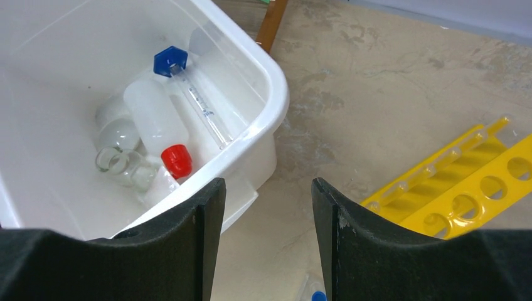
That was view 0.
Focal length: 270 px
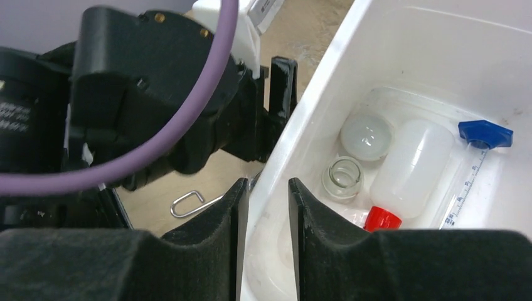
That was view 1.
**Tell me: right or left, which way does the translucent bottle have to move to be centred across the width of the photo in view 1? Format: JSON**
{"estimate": "left"}

